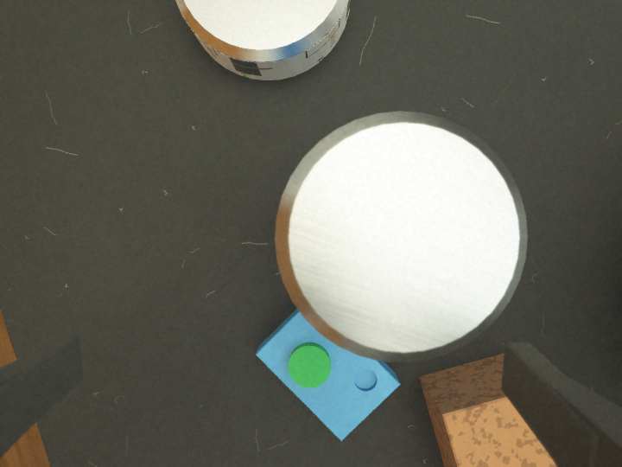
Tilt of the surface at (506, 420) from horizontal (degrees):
0°
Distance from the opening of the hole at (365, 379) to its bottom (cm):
0.4 centimetres
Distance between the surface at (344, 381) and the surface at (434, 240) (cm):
13.1 centimetres
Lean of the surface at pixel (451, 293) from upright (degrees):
90°
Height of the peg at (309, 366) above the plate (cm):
0.6 centimetres
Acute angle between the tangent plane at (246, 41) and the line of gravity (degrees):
90°
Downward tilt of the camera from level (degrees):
88°
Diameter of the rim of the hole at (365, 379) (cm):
1.2 centimetres
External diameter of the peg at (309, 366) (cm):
2.1 centimetres
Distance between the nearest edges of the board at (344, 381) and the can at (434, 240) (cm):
0.8 centimetres
